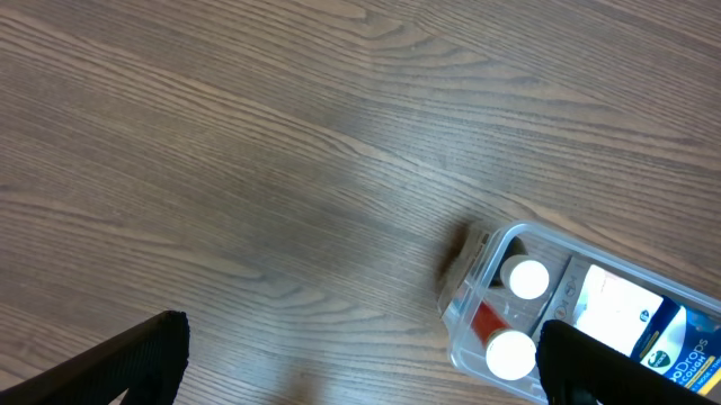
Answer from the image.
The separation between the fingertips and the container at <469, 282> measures 0.22 meters.
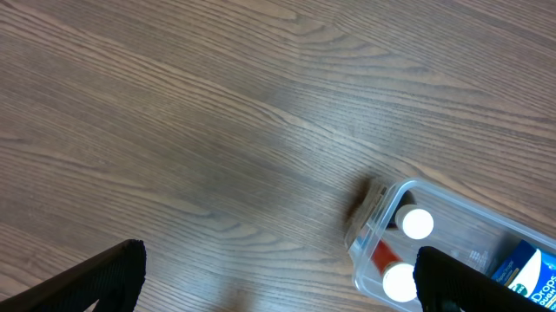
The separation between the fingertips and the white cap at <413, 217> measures 0.21 meters.
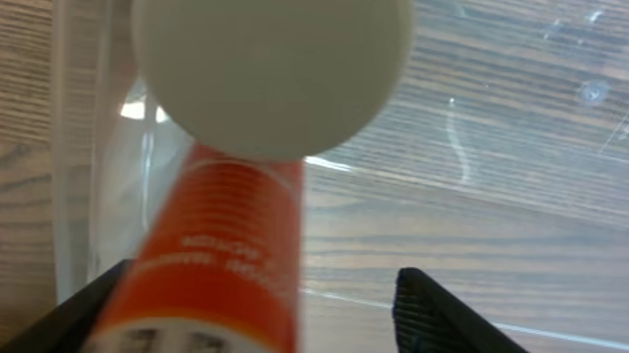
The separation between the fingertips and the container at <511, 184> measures 0.14 meters.
